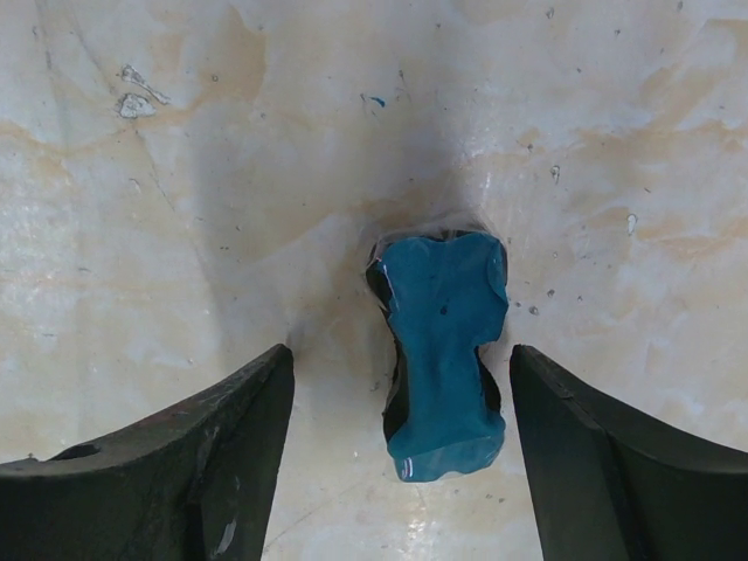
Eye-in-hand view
Q: lateral offset of the blue wipe seen at (449, 303) from the end effector's fingertips. Tell me briefly.
About 0.5 inches to the right.
